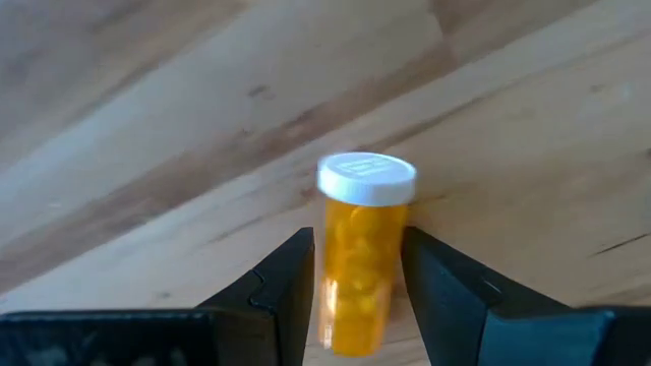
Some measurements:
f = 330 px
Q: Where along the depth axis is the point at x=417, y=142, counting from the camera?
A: 10.3 centimetres
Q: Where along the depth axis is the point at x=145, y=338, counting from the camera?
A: 3.5 centimetres
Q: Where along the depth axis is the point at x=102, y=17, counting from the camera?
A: 10.6 centimetres
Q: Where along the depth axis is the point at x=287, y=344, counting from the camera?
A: 6.6 centimetres
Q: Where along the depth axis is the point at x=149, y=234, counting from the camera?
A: 13.0 centimetres
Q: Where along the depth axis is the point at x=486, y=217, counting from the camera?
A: 10.7 centimetres
